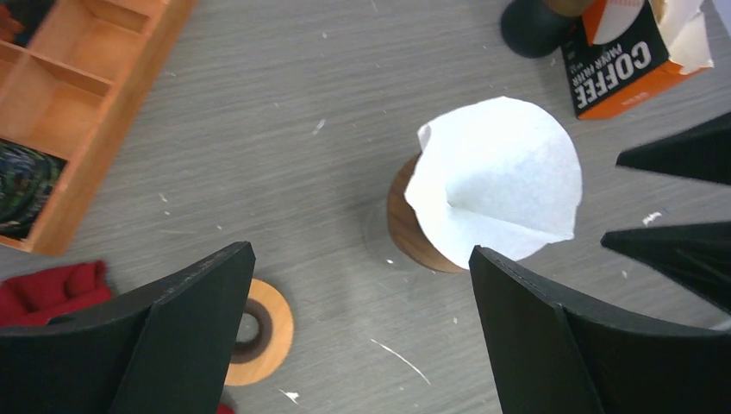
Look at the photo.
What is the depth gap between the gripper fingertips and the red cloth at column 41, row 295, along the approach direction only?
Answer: Around 0.074 meters
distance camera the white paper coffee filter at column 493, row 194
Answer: Around 0.261 meters
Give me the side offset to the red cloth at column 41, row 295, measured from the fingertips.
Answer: 0.292 meters to the left
